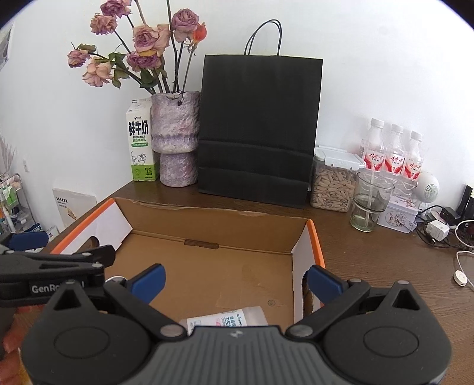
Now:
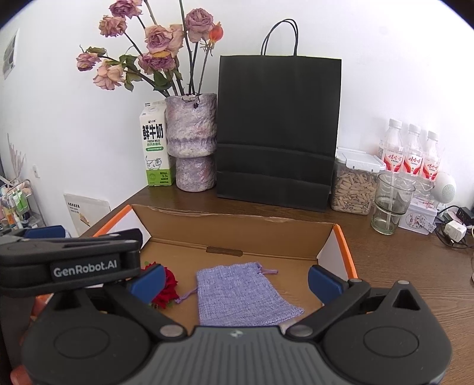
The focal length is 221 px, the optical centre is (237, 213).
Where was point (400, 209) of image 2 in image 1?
[379, 207]
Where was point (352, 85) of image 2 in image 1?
[335, 84]
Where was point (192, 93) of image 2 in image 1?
[176, 91]
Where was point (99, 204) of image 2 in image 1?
[87, 199]
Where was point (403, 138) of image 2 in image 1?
[384, 137]
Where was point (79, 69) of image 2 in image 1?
[70, 65]
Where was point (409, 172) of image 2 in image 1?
[390, 171]
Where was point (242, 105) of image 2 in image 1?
[224, 103]
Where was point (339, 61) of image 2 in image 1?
[320, 61]
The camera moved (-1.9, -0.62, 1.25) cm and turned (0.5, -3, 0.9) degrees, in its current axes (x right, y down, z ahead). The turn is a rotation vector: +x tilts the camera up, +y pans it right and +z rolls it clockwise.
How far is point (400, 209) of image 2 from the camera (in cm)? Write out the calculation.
Same point in image 1: (379, 207)
Lens distortion: too large to triangulate
Estimated depth ≈ 35.1 cm
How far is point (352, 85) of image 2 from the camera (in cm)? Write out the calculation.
Same point in image 1: (335, 84)
Lens distortion: too large to triangulate
Estimated depth ≈ 40.3 cm
